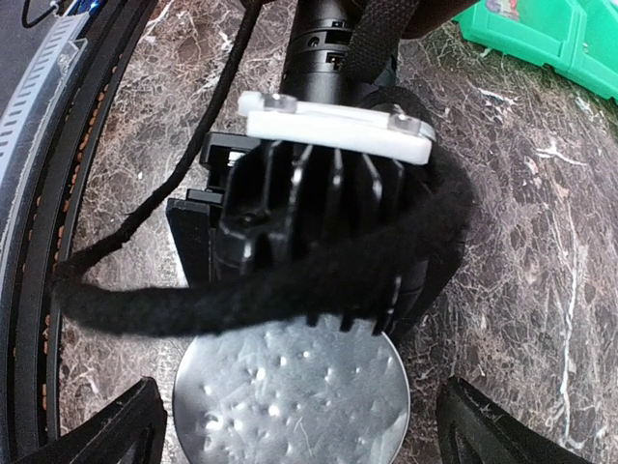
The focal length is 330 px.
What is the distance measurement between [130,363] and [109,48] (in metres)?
0.263

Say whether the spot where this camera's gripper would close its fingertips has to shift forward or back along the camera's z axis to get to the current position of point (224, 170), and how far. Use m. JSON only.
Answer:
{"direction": "forward", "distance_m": 0.034}

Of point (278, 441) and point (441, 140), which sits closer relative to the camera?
point (278, 441)

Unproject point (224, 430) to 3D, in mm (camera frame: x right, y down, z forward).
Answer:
(-25, 65, 94)

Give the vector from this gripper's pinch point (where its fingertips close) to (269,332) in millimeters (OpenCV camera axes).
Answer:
(-11, -18, 15)

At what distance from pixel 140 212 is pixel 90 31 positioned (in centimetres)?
22.7

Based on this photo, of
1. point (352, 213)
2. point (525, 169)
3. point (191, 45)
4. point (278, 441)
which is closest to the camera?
point (352, 213)

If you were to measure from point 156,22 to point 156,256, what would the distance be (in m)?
0.226

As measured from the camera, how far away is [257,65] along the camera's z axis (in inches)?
9.03

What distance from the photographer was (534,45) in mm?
224

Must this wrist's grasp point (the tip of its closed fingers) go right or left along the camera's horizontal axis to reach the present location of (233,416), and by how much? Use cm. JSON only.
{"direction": "left", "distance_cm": 2.2}

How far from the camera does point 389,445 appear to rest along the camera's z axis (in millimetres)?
95

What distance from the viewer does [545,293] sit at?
183 millimetres

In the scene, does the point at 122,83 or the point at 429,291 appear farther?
the point at 122,83

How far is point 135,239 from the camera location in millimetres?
180

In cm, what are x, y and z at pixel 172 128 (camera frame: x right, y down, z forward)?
(-8.7, -7.1, 20.7)

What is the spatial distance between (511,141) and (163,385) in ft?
0.971

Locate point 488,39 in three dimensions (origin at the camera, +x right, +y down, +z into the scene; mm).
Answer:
(173, -178, 235)

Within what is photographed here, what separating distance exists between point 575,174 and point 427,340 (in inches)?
8.30

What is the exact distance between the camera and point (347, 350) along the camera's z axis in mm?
108

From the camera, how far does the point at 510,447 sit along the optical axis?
54mm

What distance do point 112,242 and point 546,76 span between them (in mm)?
420

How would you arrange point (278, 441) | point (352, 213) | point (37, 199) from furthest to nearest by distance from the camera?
point (37, 199)
point (278, 441)
point (352, 213)

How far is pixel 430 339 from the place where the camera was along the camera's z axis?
171mm

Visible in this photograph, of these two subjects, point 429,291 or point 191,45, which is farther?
point 191,45

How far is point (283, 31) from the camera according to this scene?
9.64 inches

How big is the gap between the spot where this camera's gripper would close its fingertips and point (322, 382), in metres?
0.012
